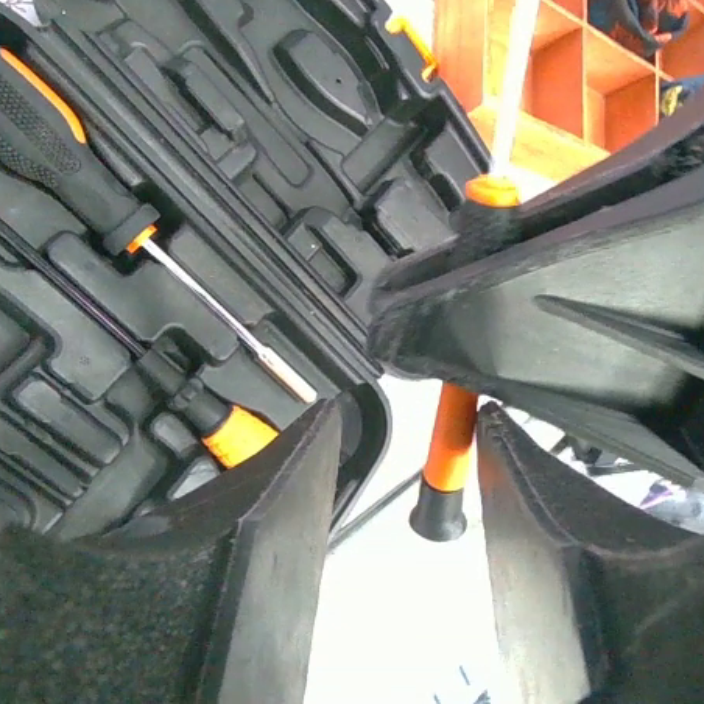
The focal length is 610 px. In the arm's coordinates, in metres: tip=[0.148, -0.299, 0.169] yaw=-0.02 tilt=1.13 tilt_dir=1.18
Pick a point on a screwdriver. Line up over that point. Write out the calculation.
Screwdriver: pixel (5, 105)
Where the gripper would land: (221, 413)
Gap right in the image: about -0.083 m
Gap up in the image: about 0.105 m
Image right, in the arm's axes = (cos(yaw), sin(yaw)) = (cos(-0.02), sin(-0.02)) = (1.000, -0.020)
Image up, in the arm's axes = (-sin(yaw), cos(yaw)) = (0.020, 1.000)
Move = gap right * image right + gap up * image up = -0.083 * (1.000, -0.020) + 0.105 * (0.020, 1.000) = (-0.081, 0.107) m
Goal = tip + move = (0.148, -0.299) + (-0.081, 0.107) = (0.067, -0.192) m
Length of the move = sqrt((-0.081)^2 + 0.107^2) = 0.134 m
Lined up before moving (within 0.02 m)? 0.134 >= 0.02, so no
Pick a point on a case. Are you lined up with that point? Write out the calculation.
Case: pixel (245, 88)
Where the gripper would land: (221, 413)
Gap right in the image: about 0.011 m
Gap up in the image: about 0.155 m
Image right, in the arm's axes = (cos(yaw), sin(yaw)) = (cos(-0.02), sin(-0.02)) = (1.000, -0.020)
Image up, in the arm's axes = (-sin(yaw), cos(yaw)) = (0.020, 1.000)
Move = gap right * image right + gap up * image up = 0.011 * (1.000, -0.020) + 0.155 * (0.020, 1.000) = (0.014, 0.155) m
Goal = tip + move = (0.148, -0.299) + (0.014, 0.155) = (0.162, -0.144) m
Length of the move = sqrt(0.014^2 + 0.155^2) = 0.156 m
Lined up (within 0.02 m)? 0.156 >= 0.02, so no
